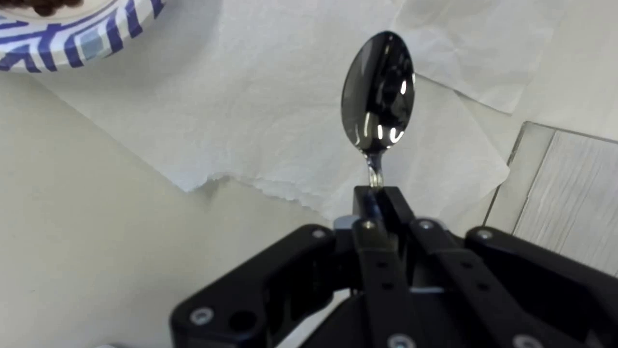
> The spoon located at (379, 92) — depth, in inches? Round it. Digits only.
6
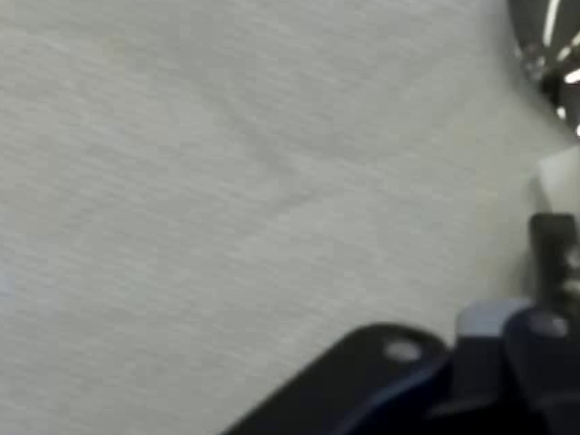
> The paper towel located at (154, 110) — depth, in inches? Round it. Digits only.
7
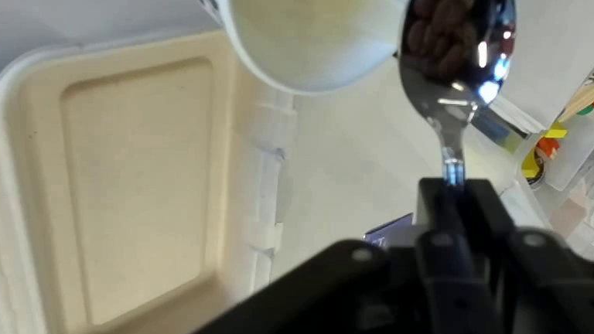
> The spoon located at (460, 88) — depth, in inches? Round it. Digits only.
6
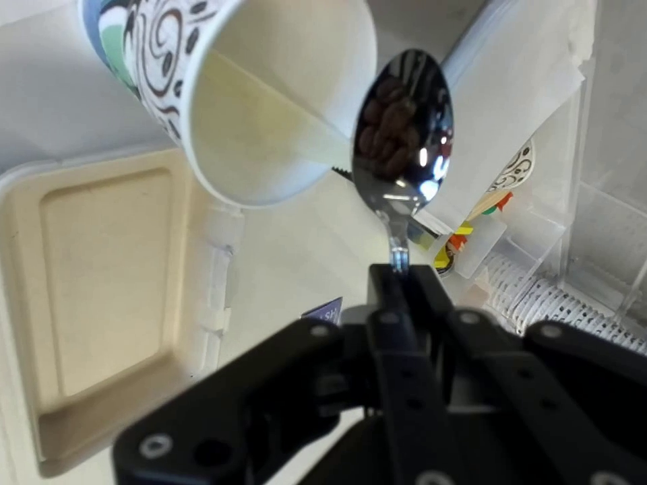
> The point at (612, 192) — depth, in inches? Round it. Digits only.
22
